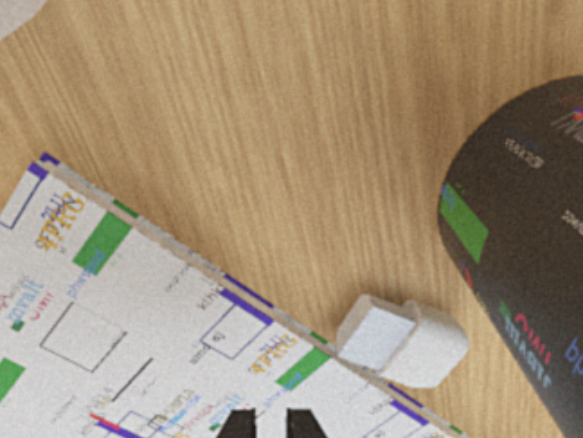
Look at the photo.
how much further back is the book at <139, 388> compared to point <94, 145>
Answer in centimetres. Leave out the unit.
2.9

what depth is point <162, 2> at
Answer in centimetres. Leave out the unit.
12.3

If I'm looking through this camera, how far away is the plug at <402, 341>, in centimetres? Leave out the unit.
15.6

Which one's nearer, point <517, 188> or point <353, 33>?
point <517, 188>

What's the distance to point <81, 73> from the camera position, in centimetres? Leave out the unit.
12.9

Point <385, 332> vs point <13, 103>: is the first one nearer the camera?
nope

